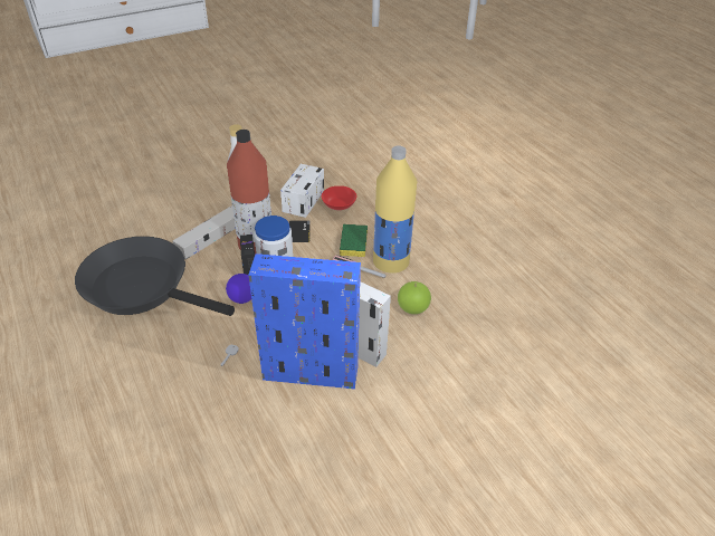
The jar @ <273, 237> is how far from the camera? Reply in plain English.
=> Around 144cm.
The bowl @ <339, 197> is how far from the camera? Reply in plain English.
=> Around 173cm.
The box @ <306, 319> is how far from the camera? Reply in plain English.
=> Around 115cm.
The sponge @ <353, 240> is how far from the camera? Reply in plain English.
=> Around 157cm.
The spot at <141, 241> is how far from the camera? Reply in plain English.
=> Around 154cm.
